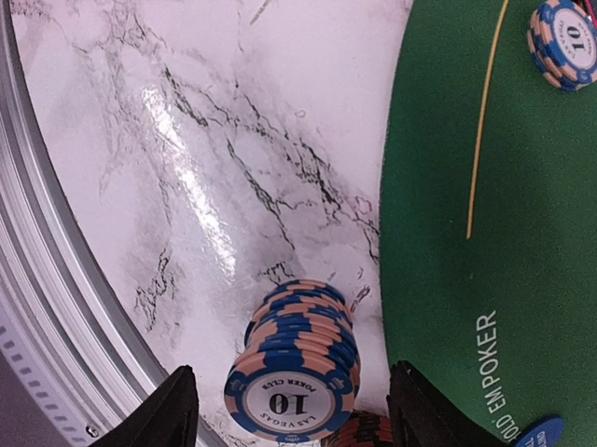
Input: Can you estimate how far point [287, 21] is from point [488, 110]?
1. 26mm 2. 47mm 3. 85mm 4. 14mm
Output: 3. 85mm
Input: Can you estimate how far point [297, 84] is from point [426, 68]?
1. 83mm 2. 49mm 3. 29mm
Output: 2. 49mm
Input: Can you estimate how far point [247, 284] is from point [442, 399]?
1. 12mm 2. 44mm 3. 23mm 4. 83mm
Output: 4. 83mm
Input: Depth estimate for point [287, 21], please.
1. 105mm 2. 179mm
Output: 1. 105mm
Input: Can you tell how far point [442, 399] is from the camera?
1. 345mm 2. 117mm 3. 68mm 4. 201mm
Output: 3. 68mm
